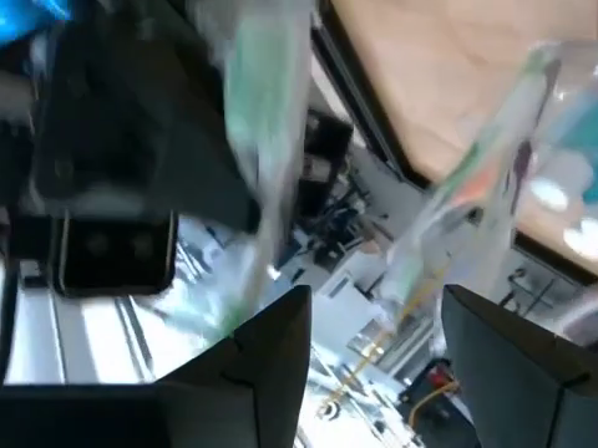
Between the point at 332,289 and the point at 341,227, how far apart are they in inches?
34.93

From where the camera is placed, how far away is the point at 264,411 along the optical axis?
65mm

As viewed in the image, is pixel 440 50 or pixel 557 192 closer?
pixel 557 192

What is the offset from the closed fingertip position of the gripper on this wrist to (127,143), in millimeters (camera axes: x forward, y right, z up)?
(24, -74, 45)

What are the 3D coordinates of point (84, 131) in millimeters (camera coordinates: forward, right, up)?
(127, -64, 28)

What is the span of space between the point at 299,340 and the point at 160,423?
0.053 m

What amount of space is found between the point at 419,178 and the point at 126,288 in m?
0.517

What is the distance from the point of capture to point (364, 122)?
59.8cm

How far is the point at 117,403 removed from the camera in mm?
37

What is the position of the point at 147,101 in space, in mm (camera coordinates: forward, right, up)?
(119, -43, 35)

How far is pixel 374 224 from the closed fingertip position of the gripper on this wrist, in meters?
5.402

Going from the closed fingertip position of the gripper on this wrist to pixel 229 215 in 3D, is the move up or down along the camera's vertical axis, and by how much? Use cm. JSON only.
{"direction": "up", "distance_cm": 2.2}

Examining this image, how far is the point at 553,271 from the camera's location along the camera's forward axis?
0.451 m

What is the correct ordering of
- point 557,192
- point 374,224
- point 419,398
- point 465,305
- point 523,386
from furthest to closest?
point 374,224 → point 419,398 → point 557,192 → point 465,305 → point 523,386

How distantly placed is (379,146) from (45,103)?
54.7 cm

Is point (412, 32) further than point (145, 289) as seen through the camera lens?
Yes

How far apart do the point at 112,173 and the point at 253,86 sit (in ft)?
0.172

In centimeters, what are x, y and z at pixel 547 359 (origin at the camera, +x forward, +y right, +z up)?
(6.1, 4.0, -2.2)

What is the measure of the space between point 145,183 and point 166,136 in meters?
0.018

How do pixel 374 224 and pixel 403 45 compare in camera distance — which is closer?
pixel 403 45

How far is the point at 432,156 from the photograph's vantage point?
1.732 ft

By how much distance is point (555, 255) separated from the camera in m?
0.451

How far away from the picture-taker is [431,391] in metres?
2.866

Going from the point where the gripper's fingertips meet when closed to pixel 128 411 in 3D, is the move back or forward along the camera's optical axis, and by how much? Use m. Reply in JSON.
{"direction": "back", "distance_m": 0.071}

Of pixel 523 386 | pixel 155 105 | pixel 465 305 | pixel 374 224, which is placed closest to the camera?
pixel 523 386

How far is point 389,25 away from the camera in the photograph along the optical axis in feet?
1.236

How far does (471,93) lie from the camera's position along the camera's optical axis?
0.355 meters
